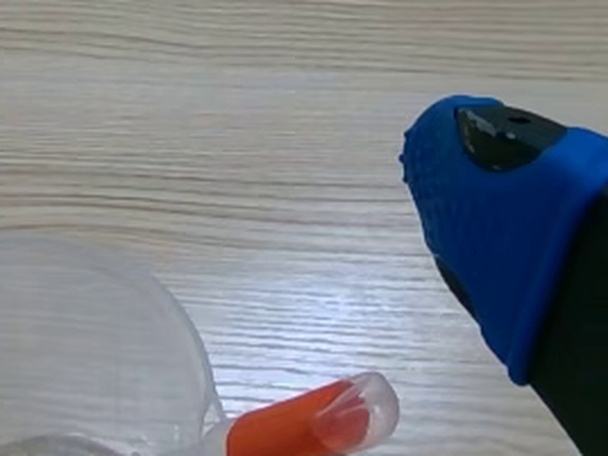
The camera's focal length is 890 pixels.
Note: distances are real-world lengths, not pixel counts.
dist point (x=436, y=82) to point (x=357, y=96): 3.2 centimetres.
point (x=436, y=82) camera distance: 34.8 centimetres.
closer: point (x=364, y=53) or point (x=479, y=450): Point (x=479, y=450).
point (x=357, y=96) distance to camera: 33.9 centimetres.
